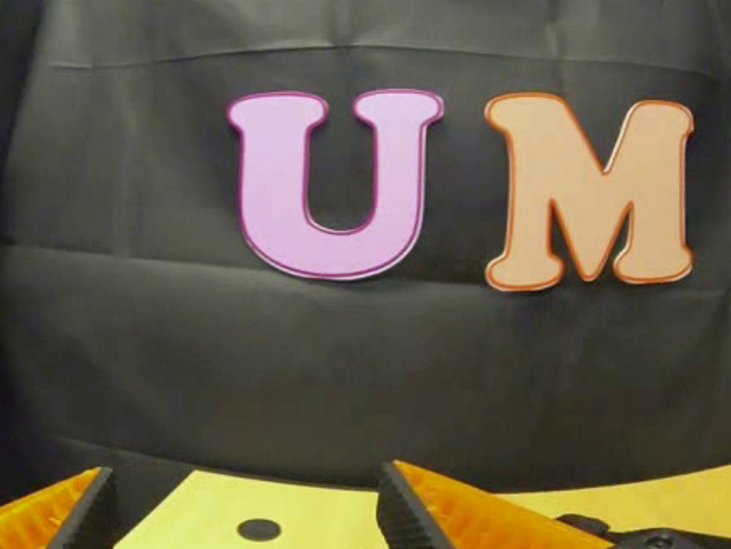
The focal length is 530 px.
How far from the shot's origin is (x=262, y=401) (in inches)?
27.56

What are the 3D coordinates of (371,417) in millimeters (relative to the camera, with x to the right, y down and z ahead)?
(16, 226, 694)

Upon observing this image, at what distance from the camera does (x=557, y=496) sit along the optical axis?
634mm

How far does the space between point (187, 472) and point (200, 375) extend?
0.616 feet

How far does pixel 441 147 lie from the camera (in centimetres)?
67.6

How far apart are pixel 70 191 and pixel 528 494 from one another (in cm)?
88.5

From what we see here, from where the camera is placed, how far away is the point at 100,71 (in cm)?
73.3

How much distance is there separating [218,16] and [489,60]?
0.44 m

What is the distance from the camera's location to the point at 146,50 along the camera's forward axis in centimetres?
72.5

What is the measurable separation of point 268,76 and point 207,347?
1.539 feet

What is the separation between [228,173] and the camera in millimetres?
718

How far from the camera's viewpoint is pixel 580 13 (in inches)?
25.70

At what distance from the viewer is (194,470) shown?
2.126 ft

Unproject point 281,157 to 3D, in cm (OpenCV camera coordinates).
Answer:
(-11.6, -18.8, 70.0)

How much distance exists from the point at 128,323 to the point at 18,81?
52.7 centimetres

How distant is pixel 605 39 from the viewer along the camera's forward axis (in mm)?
651

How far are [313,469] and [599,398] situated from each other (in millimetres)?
428

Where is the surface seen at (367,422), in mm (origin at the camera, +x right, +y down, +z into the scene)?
(10, 235, 695)
